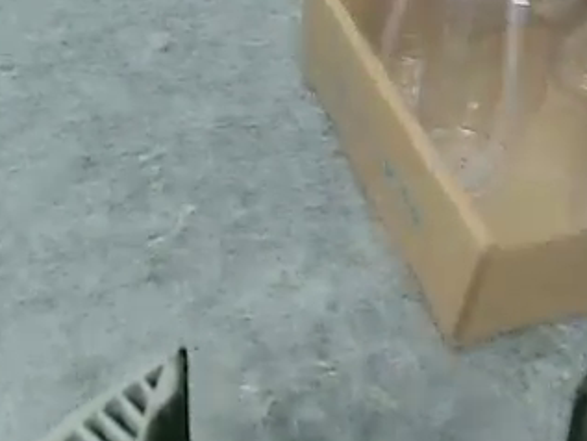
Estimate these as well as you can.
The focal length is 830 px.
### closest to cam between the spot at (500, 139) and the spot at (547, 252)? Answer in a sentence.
Comparing how far the spot at (500, 139) and the spot at (547, 252) are from the camera, the nearer is the spot at (547, 252).

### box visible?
yes

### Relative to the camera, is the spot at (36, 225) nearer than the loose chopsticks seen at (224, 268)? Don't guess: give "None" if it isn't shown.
None

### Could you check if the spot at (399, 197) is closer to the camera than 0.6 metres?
yes

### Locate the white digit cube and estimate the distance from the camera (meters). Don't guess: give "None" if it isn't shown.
None

